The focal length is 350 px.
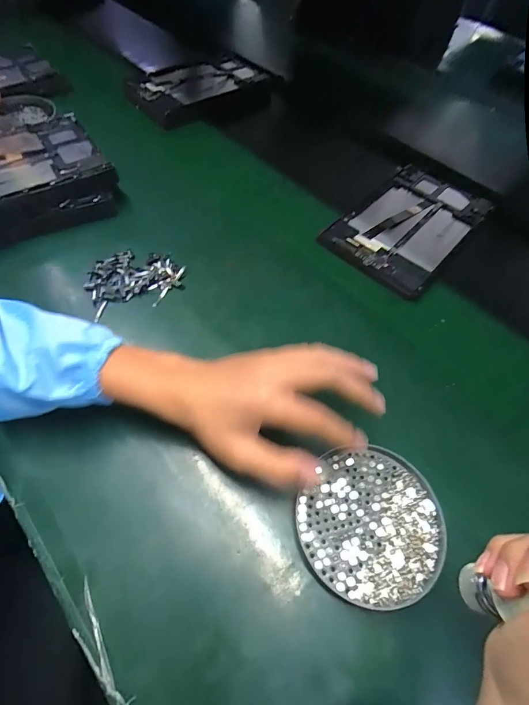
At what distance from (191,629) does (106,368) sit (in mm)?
199

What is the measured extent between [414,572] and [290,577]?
0.299ft

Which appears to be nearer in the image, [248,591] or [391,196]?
[248,591]

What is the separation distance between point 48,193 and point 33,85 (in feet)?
1.225

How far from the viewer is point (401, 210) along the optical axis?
1.662ft

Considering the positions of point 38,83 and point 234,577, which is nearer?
point 234,577

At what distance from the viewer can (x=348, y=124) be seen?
43.40 inches

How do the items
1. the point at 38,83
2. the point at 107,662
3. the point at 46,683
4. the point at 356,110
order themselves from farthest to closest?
the point at 356,110
the point at 38,83
the point at 46,683
the point at 107,662

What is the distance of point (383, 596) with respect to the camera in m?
0.246

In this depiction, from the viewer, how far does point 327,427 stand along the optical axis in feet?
0.836

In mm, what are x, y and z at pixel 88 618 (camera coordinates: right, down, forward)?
(-122, 185, 240)

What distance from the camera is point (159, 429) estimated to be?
318 millimetres

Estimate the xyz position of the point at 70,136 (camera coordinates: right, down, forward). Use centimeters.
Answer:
(-27.0, -30.1, 48.2)

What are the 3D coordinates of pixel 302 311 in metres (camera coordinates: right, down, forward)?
(0.045, -0.047, 0.402)

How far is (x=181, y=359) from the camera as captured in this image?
0.964 ft

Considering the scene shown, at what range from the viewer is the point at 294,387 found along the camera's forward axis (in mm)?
250

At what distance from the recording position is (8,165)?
1.425ft

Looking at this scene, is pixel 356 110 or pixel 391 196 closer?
pixel 391 196

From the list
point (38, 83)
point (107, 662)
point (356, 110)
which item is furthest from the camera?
point (356, 110)

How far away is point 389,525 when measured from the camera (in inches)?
10.76

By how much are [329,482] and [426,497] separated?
79mm

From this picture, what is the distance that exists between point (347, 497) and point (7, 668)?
0.324 meters

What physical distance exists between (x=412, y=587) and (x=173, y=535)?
0.600 feet
